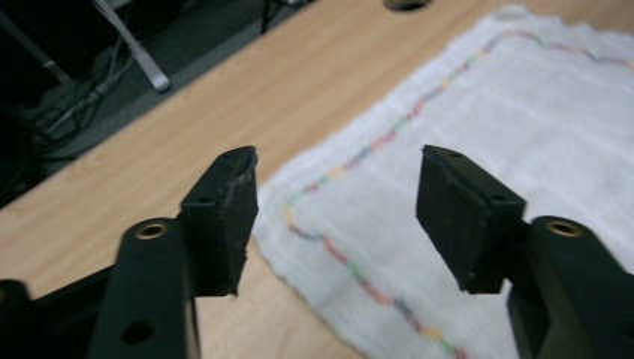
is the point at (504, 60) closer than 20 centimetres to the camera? No
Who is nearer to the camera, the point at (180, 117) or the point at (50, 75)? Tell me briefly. The point at (180, 117), I think.
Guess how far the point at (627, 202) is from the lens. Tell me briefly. 17.5 centimetres from the camera.
